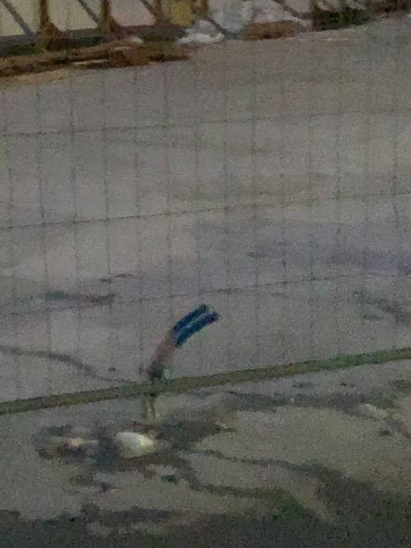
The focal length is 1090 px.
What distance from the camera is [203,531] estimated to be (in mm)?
3096

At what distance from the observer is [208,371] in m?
4.27

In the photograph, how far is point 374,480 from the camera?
3.41 meters

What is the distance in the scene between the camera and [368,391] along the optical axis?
4088mm
